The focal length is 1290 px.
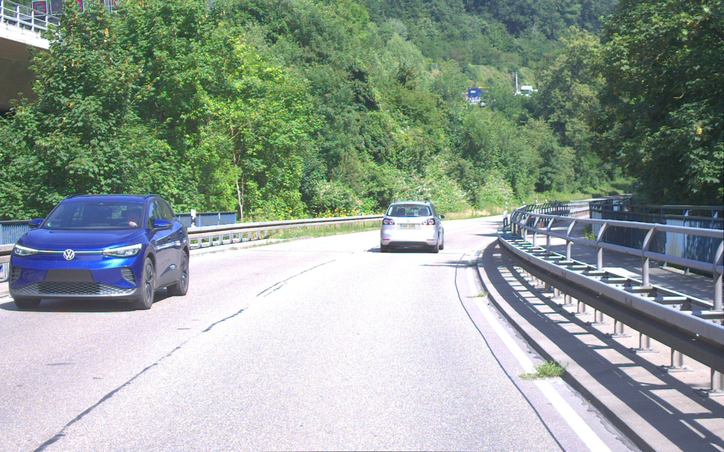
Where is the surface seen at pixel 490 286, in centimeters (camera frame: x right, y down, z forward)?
(225, 110, 2225)

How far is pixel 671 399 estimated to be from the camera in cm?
933

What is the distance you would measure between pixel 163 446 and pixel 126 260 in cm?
1024

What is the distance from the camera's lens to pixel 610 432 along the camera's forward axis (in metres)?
8.51

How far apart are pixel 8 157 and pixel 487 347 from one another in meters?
24.8

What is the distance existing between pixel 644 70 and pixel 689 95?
1.31 m

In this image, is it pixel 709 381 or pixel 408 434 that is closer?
pixel 408 434

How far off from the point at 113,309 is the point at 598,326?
6.54 metres

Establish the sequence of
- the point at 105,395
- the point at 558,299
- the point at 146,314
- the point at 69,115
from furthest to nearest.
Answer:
1. the point at 69,115
2. the point at 558,299
3. the point at 146,314
4. the point at 105,395

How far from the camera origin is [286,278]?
23.8m

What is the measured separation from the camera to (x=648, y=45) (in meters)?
24.8

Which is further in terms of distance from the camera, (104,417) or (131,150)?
(131,150)

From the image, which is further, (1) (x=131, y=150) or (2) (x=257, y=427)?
(1) (x=131, y=150)

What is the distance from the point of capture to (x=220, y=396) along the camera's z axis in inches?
389

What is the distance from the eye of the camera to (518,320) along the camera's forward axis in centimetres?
1593

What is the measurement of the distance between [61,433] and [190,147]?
36547 millimetres

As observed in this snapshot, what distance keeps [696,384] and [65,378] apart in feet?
16.6

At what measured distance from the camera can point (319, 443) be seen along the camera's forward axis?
8.08 meters

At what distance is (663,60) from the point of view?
2725 cm

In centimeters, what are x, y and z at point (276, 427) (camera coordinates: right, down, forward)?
(-55, 136, 860)

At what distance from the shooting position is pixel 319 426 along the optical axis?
871cm

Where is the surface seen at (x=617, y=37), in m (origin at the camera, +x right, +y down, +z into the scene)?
(5.20, -3.68, 26.05)

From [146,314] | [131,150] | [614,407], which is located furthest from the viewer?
[131,150]
